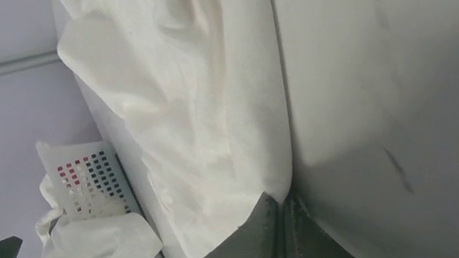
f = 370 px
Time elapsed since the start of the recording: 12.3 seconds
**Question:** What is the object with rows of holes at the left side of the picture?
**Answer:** A white perforated basket

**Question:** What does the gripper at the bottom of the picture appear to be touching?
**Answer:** White fabric

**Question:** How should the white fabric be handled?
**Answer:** It should be grasped gently at an edge and lifted slowly so that it does not snag or bunch up.

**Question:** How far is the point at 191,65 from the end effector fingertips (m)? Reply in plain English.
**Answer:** 0.067 m from the fingertips.

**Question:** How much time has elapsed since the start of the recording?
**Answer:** A total of 12.3 seconds has elapsed since the start of the recording.

